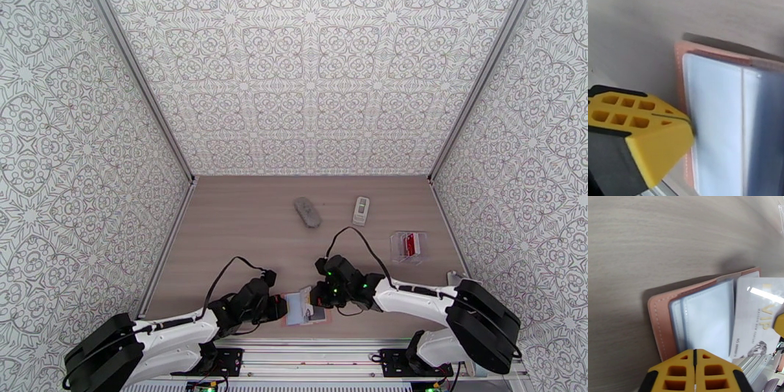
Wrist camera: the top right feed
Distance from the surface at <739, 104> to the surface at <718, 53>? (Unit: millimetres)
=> 32 mm
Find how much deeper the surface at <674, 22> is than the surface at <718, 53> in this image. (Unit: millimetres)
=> 29 mm
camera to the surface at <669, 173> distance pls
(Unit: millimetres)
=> 233 mm
